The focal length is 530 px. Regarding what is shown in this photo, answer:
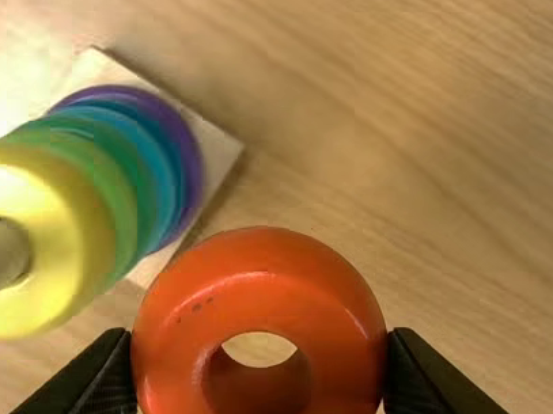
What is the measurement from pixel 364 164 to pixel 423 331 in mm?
97

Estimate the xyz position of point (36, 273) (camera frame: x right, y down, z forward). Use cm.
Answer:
(-6.0, 1.7, 13.1)

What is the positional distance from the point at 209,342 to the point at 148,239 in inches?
4.05

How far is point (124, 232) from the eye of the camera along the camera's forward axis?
153 mm

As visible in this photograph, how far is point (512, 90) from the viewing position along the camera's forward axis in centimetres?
26.4

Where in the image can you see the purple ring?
(189, 158)

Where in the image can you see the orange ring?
(257, 284)

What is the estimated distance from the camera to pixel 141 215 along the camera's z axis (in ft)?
0.55

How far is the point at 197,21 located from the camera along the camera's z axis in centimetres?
24.7

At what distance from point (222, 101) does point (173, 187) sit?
7.4 centimetres

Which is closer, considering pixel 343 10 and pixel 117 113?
pixel 117 113

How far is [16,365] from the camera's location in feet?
0.91

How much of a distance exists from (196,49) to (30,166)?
140mm

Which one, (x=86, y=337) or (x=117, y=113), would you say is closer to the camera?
(x=117, y=113)

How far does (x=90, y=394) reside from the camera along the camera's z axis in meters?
0.07

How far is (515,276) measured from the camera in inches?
11.26

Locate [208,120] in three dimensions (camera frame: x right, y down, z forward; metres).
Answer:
(-0.033, -0.043, 0.257)

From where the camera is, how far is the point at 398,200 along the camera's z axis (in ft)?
0.90

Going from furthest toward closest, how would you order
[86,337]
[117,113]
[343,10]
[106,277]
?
1. [86,337]
2. [343,10]
3. [117,113]
4. [106,277]
